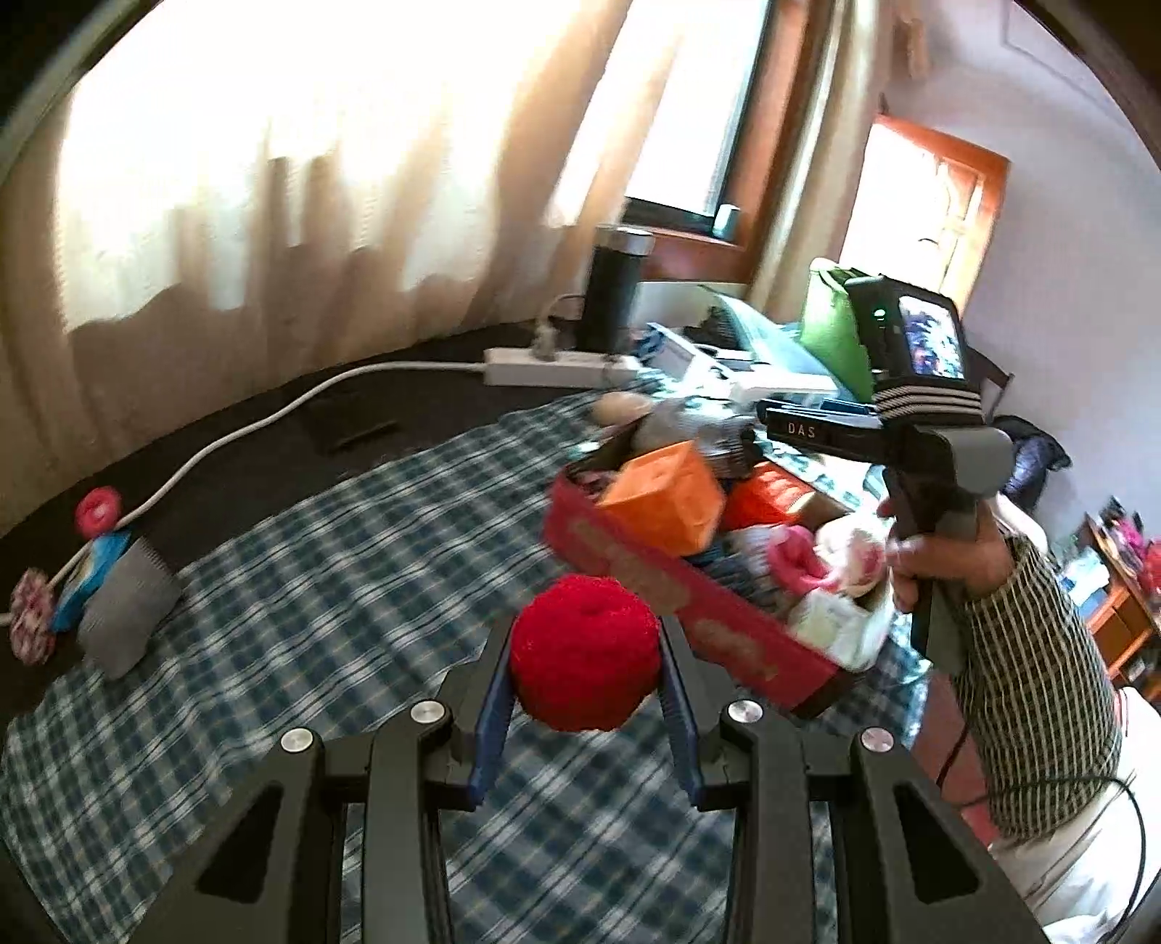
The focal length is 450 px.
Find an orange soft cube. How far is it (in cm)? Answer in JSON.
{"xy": [667, 496], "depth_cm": 26.0}
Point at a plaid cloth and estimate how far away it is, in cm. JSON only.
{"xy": [324, 617], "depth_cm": 23.9}
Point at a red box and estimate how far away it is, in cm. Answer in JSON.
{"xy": [727, 630], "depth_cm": 25.0}
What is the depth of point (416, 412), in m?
0.422
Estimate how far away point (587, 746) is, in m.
0.215
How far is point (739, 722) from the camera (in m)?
0.071
